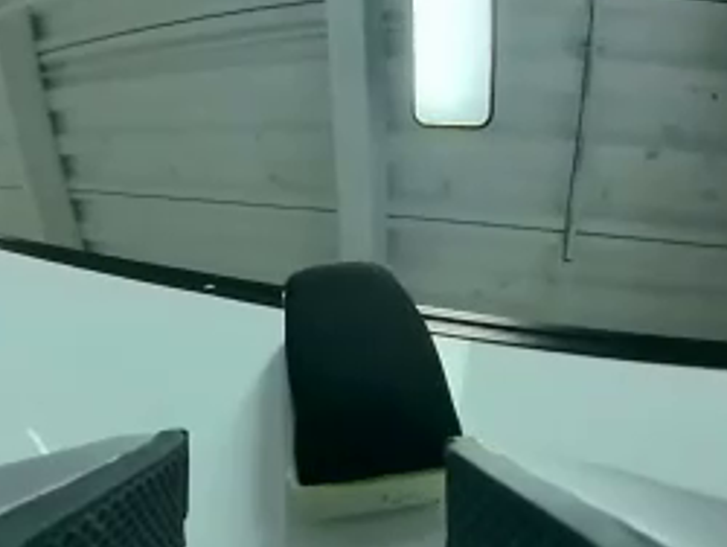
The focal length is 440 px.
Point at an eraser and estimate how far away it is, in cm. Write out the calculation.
Location: (362, 365)
Edge pixels: (290, 391), (446, 385)
Apparent size = sqrt((446 - 290)**2 + (391 - 385)**2) = 156 px
Physical size ~ 5.1 cm
Depth = focal length * physical size / apparent size = 440 * 5.1 / 156 = 14.4 cm
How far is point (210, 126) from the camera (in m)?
1.684
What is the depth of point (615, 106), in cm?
108.8
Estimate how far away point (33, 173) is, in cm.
201.7
